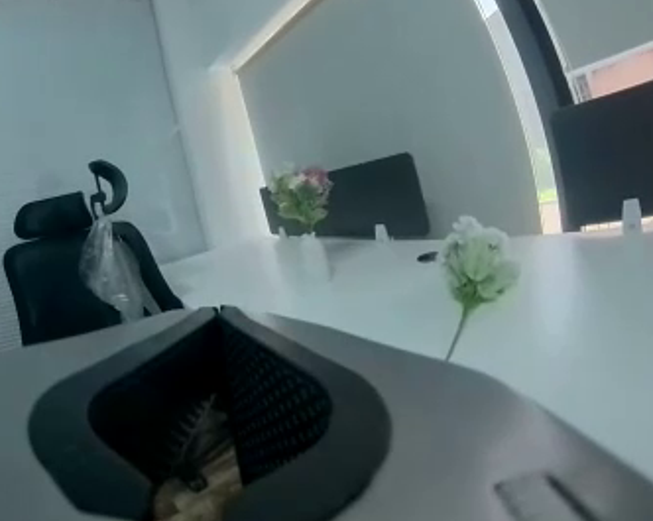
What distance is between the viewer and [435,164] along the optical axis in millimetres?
921

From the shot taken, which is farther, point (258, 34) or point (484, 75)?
point (258, 34)

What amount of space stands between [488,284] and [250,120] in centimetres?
142.4

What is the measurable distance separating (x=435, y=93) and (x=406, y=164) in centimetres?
26.0

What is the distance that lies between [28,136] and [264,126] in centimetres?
117.9

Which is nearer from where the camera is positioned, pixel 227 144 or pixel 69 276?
pixel 69 276

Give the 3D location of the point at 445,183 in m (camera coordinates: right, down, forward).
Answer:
(0.377, -0.218, 0.930)

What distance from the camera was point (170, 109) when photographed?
1232mm

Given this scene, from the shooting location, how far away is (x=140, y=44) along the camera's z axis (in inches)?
41.51

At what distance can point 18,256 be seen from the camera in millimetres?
772

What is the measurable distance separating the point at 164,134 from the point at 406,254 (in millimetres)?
1239

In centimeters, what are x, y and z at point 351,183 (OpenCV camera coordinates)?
(8.5, -24.1, 96.3)

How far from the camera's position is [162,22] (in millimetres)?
1092

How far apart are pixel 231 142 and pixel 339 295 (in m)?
1.19

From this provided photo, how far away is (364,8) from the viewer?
2.645ft

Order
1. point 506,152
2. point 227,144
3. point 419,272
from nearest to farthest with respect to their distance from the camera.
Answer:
point 419,272, point 506,152, point 227,144

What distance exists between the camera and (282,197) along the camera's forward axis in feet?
2.38

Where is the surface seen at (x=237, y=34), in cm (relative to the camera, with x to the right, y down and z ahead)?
(-36.3, -103.7, 106.6)

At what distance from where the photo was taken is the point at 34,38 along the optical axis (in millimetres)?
667

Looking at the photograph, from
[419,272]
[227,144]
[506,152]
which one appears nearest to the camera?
[419,272]

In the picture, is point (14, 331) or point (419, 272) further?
point (14, 331)

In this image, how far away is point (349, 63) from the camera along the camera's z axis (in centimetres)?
95.2

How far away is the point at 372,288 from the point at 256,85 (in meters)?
1.23
